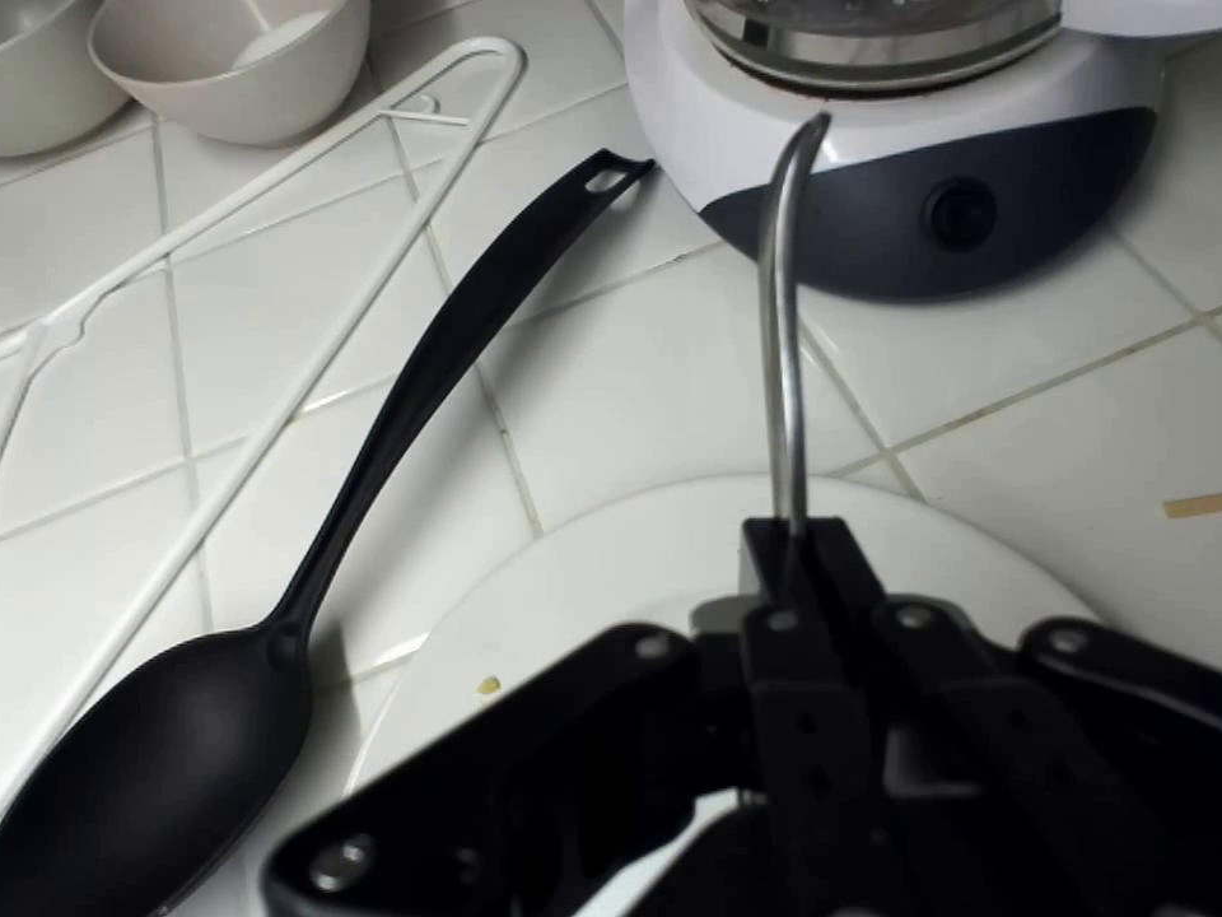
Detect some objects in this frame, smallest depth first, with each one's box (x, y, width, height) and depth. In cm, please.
1. white plate: [350, 476, 743, 438]; 27.3 cm
2. gray bowl: [88, 0, 282, 146]; 38.1 cm

